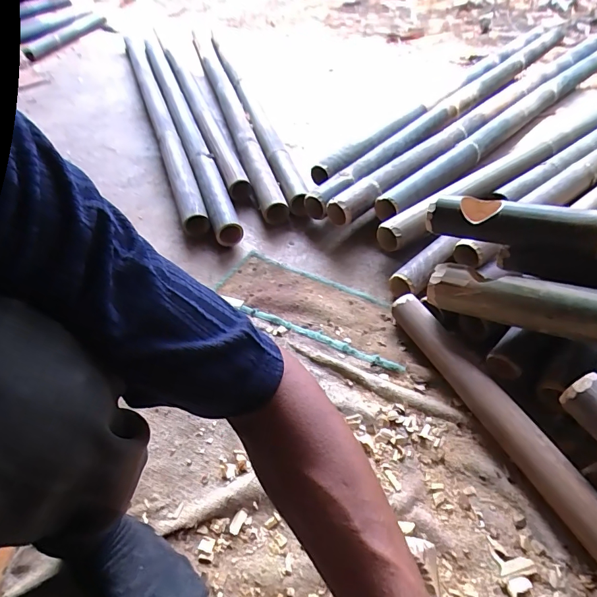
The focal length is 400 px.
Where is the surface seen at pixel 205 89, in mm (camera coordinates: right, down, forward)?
(-329, -737, 1410)

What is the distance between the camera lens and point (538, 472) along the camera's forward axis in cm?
49.5

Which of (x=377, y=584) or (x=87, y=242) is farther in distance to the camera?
(x=377, y=584)

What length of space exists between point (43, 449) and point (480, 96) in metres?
1.371

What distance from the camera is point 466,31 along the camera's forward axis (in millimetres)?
2041

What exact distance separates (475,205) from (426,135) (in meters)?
0.469

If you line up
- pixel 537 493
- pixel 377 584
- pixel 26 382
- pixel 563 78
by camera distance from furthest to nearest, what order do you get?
1. pixel 563 78
2. pixel 537 493
3. pixel 377 584
4. pixel 26 382

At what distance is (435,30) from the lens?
6.624ft

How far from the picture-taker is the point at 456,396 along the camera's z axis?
600 millimetres

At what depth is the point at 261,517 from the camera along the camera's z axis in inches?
20.40

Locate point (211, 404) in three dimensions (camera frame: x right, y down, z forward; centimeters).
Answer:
(-6.0, 7.3, 27.7)

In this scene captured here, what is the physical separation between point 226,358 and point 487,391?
45.1 centimetres

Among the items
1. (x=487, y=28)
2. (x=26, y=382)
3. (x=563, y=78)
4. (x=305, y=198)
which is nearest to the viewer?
(x=26, y=382)

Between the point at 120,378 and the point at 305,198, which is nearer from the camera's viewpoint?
the point at 120,378

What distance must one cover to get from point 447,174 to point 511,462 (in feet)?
1.953

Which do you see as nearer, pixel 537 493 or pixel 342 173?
pixel 537 493

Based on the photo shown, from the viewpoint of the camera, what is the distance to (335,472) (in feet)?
0.864

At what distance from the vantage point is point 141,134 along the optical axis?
1230 mm

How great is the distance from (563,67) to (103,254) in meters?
1.678

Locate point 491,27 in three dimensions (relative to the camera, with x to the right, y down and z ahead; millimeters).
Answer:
(1106, -1557, 2292)

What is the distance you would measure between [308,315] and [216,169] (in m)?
0.499

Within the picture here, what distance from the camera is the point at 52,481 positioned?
0.637ft

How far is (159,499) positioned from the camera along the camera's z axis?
1.773 ft
